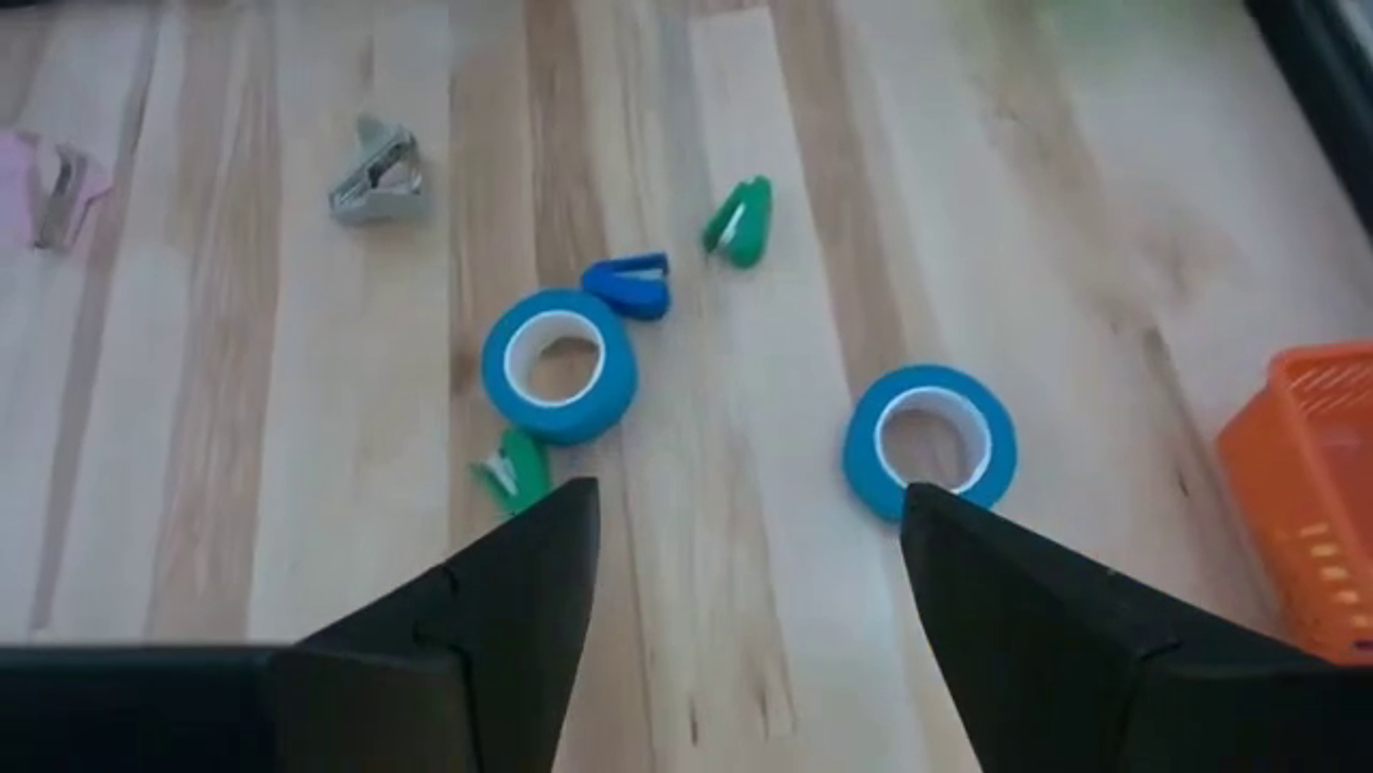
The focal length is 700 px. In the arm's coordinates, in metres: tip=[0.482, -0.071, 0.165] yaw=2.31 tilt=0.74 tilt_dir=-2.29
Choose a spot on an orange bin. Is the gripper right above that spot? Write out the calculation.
Orange bin: pixel (1294, 443)
Spot straight below the gripper: (757, 599)
Offset right in the image ≈ 0.171 m
Offset up in the image ≈ 0.043 m
Image right, in the arm's axes = (cos(yaw), sin(yaw)) = (cos(2.31), sin(2.31)) = (-0.674, 0.739)
Image up, in the arm's axes = (-sin(yaw), cos(yaw)) = (-0.739, -0.674)
Move = offset right × image right + offset up × image up = 0.171 × (-0.674, 0.739) + 0.043 × (-0.739, -0.674) = (-0.147, 0.097) m
Target = tip + move = (0.482, -0.071) + (-0.147, 0.097) = (0.335, 0.026) m
Length of the move = √((-0.147)² + 0.097²) = 0.176 m
Lined up (within 0.02 m)? 0.176 ≥ 0.02, so no
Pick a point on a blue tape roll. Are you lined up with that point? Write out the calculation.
Blue tape roll: pixel (554, 314)
Spot straight below the gripper: (757, 599)
Offset right in the image ≈ -0.081 m
Offset up in the image ≈ 0.113 m
Image right, in the arm's axes = (cos(yaw), sin(yaw)) = (cos(2.31), sin(2.31)) = (-0.674, 0.739)
Image up, in the arm's axes = (-sin(yaw), cos(yaw)) = (-0.739, -0.674)
Move = offset right × image right + offset up × image up = -0.081 × (-0.674, 0.739) + 0.113 × (-0.739, -0.674) = (-0.029, -0.136) m
Target = tip + move = (0.482, -0.071) + (-0.029, -0.136) = (0.453, -0.207) m
Length of the move = √((-0.029)² + (-0.136)²) = 0.139 m
Lined up (within 0.02 m)? 0.139 ≥ 0.02, so no
